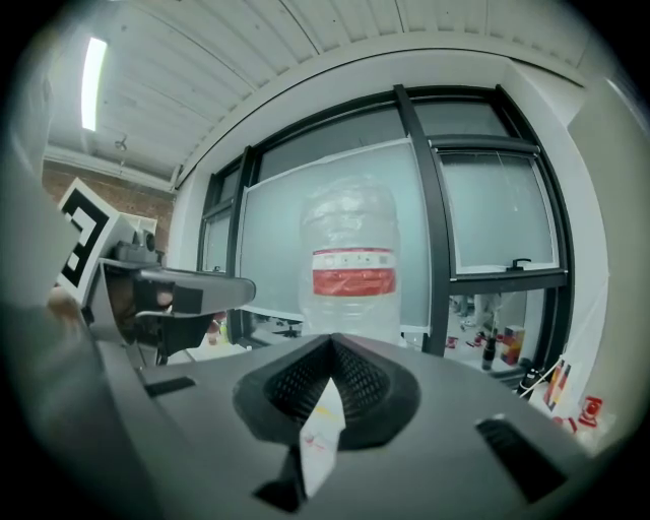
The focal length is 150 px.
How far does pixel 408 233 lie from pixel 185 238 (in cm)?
247.2

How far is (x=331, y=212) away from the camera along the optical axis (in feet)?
1.034

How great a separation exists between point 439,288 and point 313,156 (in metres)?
1.374

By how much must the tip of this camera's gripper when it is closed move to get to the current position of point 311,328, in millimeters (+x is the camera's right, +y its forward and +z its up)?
(-31, 221, -102)

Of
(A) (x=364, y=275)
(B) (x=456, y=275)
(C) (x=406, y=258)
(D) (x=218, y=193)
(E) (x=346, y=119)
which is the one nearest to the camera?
(A) (x=364, y=275)

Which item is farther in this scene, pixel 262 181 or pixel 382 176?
pixel 262 181

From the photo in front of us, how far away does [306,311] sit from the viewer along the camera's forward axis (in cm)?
34.3

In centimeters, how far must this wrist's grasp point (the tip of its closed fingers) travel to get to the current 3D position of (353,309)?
19.9

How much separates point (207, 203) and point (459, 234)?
2818 millimetres

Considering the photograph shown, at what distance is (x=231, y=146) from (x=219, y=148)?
169 millimetres

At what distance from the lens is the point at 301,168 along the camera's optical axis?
115.2 centimetres

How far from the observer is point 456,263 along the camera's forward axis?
2.013ft

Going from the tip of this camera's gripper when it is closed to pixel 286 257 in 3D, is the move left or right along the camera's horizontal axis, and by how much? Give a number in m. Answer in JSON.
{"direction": "left", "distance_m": 0.304}

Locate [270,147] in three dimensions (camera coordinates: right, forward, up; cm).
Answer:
(-65.2, 145.6, 127.0)

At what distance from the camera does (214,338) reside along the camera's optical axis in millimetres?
1222

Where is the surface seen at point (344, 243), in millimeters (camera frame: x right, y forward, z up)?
(33, 304, 33)

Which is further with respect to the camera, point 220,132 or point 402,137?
point 220,132

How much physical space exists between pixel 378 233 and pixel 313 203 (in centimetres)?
15.6

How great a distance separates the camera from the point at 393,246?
1.054 feet

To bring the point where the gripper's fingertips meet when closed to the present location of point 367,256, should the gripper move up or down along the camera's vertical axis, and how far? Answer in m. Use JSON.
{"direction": "up", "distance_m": 0.060}

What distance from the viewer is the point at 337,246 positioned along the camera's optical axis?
307mm

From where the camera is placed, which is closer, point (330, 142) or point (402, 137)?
point (402, 137)

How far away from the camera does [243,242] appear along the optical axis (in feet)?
4.577

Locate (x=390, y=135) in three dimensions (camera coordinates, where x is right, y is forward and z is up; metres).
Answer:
(0.476, 0.939, 0.951)

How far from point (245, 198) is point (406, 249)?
1564 millimetres

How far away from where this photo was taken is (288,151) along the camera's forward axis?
136.1 centimetres

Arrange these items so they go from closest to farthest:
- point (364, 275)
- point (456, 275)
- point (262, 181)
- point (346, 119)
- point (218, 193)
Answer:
point (364, 275) < point (456, 275) < point (346, 119) < point (262, 181) < point (218, 193)
